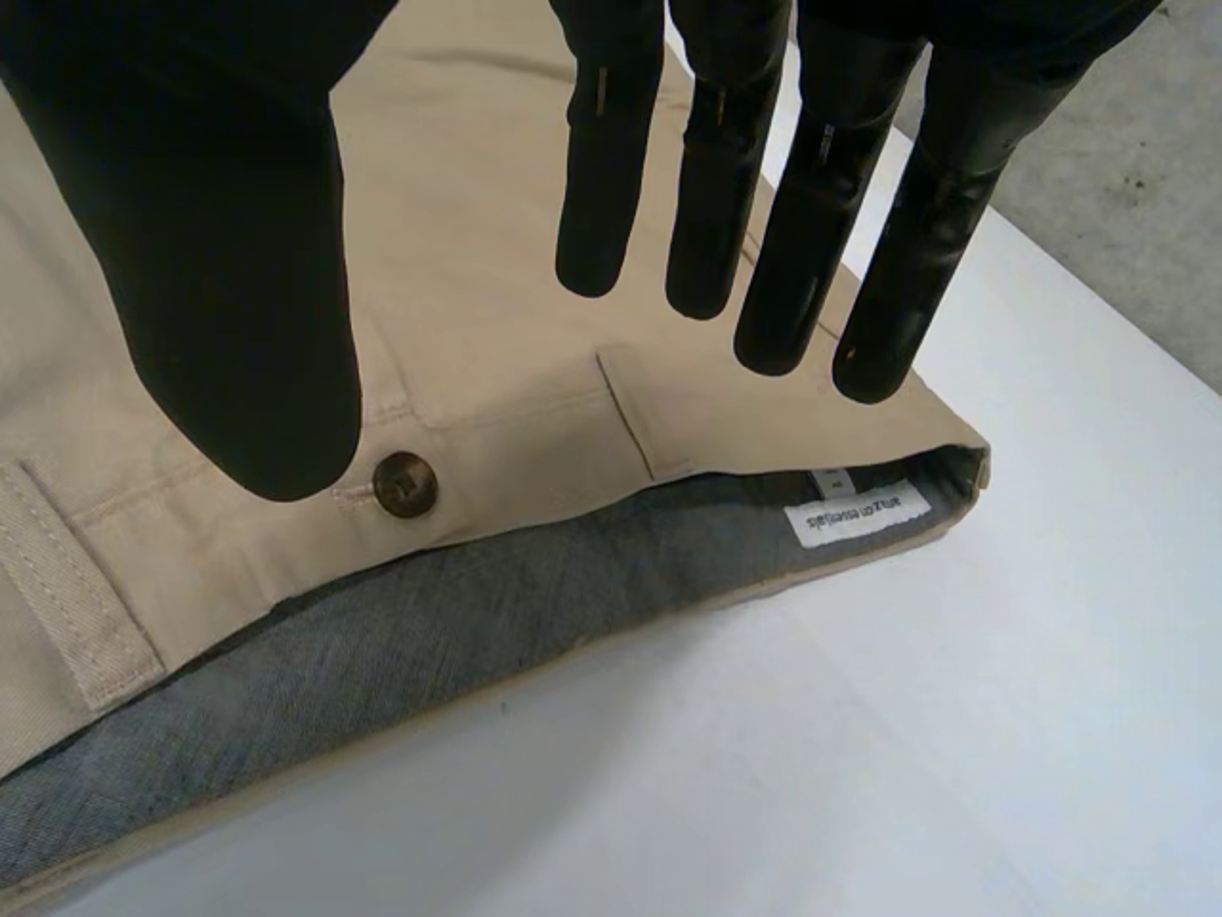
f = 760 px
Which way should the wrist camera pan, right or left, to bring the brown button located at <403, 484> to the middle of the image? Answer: left
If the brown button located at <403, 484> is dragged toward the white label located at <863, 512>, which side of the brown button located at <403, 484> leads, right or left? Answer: right
